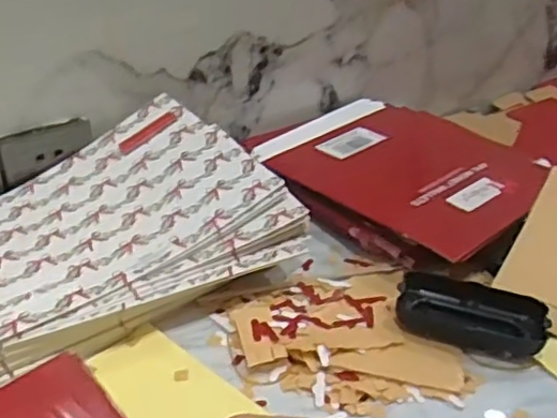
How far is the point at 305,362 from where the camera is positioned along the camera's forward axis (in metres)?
0.50

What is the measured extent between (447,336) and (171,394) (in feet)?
0.70

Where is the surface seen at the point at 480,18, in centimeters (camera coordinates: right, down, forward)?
(26.8, -25.3, 93.9)

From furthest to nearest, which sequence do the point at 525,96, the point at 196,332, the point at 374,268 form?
the point at 525,96
the point at 374,268
the point at 196,332

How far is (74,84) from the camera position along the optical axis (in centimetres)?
62.2

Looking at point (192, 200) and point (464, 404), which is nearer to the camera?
point (464, 404)

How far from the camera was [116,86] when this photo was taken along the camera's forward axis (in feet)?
2.12

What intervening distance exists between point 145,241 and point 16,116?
0.546 ft

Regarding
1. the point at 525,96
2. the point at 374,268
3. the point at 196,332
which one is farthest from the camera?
the point at 525,96

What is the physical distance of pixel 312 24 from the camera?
761 mm

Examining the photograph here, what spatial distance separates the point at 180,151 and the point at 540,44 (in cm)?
67.1

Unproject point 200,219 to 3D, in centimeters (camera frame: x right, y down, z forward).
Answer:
(-6.3, 0.8, 56.4)

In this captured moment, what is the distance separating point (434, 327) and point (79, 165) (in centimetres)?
34.0

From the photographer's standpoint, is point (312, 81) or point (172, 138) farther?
point (312, 81)

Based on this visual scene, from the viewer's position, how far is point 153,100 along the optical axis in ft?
2.20

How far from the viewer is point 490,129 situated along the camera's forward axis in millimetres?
985

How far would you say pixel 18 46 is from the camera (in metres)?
0.58

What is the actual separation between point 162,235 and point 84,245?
0.204ft

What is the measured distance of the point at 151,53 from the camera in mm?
661

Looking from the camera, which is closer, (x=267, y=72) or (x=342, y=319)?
(x=342, y=319)

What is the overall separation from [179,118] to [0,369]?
0.28 metres

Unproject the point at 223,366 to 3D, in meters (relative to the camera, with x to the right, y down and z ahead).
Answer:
(-0.041, 0.115, 0.508)

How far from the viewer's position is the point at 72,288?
19.99 inches
